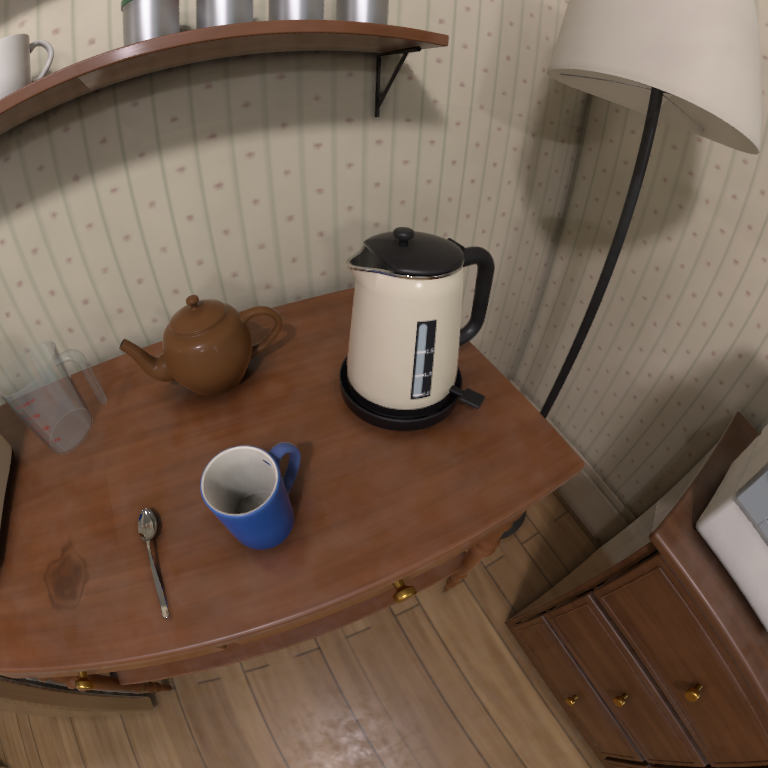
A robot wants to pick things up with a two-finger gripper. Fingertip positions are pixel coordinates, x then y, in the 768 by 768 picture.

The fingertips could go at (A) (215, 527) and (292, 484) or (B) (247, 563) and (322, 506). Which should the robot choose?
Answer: A

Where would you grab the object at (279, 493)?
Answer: [[209, 515], [285, 473]]

